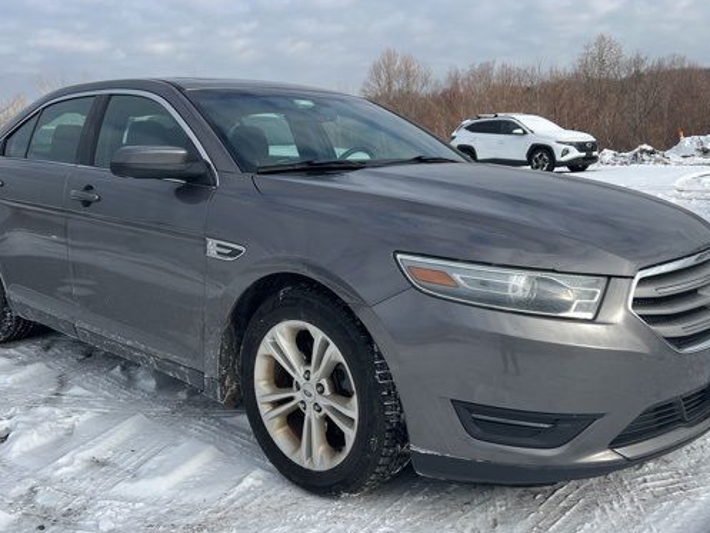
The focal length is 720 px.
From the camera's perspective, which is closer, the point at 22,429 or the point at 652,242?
the point at 652,242

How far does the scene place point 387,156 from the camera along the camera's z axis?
3551 millimetres

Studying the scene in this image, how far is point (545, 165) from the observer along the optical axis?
1955 cm

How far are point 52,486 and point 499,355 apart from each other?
1.88 metres

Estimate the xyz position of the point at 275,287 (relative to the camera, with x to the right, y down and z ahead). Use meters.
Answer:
(-0.31, 0.08, 2.81)

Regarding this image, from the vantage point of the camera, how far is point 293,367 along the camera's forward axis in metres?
2.73

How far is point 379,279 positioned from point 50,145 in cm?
264

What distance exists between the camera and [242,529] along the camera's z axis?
8.34ft

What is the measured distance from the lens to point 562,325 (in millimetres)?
2213

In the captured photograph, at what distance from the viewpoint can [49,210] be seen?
12.7 ft

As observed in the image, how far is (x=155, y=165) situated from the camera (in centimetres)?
294

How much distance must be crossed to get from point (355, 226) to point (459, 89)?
131ft

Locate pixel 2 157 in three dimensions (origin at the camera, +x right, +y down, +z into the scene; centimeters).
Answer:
(-223, -69, 456)

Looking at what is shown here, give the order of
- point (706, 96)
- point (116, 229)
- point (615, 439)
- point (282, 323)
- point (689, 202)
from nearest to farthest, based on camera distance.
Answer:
1. point (615, 439)
2. point (282, 323)
3. point (116, 229)
4. point (689, 202)
5. point (706, 96)

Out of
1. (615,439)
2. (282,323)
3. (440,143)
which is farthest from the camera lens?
(440,143)

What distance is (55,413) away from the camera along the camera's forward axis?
140 inches

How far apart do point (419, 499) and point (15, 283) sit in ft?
9.39

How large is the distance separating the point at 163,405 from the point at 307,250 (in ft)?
5.01

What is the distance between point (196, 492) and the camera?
2.80 m

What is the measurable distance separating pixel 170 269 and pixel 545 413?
1693 millimetres

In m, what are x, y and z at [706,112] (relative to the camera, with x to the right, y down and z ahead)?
(17.42, -7.65, 35.78)

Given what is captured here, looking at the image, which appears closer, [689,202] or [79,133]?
[79,133]

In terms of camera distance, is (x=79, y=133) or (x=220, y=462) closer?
(x=220, y=462)
